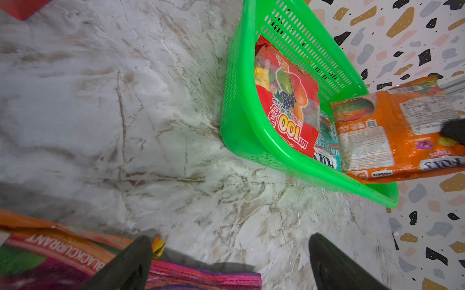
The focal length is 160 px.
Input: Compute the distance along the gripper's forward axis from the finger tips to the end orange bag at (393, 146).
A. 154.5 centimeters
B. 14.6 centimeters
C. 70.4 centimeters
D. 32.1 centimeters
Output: B
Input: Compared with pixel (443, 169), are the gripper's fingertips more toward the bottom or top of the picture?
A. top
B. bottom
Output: B
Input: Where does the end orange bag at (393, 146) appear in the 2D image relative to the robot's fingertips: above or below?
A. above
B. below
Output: A
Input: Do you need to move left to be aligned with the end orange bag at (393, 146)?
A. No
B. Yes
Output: A
